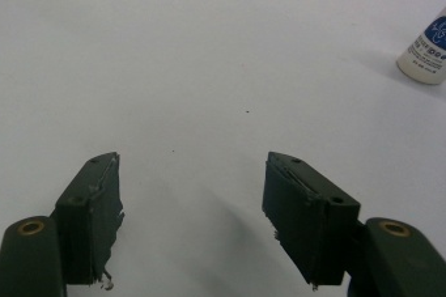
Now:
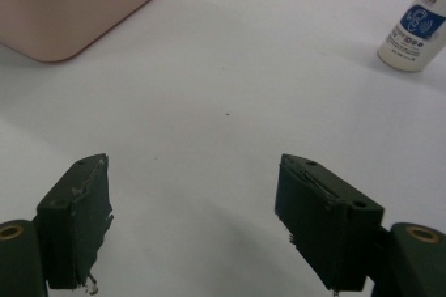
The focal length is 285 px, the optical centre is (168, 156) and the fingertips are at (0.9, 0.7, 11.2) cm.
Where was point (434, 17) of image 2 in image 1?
out of view
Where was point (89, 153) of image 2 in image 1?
[98, 151]
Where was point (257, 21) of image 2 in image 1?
[274, 22]
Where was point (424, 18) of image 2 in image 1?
out of view
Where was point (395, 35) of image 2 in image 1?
[418, 46]
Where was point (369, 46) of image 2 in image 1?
[388, 56]
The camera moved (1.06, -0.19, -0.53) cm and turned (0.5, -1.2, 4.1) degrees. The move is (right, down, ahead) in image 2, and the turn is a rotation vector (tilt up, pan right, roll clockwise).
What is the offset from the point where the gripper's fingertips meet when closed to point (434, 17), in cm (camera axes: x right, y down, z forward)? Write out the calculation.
Same point in image 1: out of view, so can't triangulate
Depth ≈ 16.2 cm
Right of the camera = (x - centre x) * depth / focal length = (434 - 168) * 16.2 / 285 = 15.1 cm
Down from the camera = (y - centre y) * depth / focal length = (17 - 156) * 16.2 / 285 = -7.9 cm
From the fingertips = (right, down, depth) - fingertips = (15.1, -7.9, 16.2) - (0.9, 0.7, 11.2) = (14.2, -8.6, 5.0) cm
Would the fingertips close on that exact spot? no
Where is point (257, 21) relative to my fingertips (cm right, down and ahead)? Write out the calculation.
Same point in image 1: (274, 22)
Lens distortion: small, but the shift is too small to rely on once the turn is undone
Depth ≈ 21.8 cm
Right of the camera = (x - centre x) * depth / focal length = (257 - 168) * 21.8 / 285 = 6.8 cm
Down from the camera = (y - centre y) * depth / focal length = (21 - 156) * 21.8 / 285 = -10.3 cm
From the fingertips = (right, down, depth) - fingertips = (6.8, -10.3, 21.8) - (0.9, 0.7, 11.2) = (5.9, -11.0, 10.6) cm
Would the fingertips close on that exact spot? no
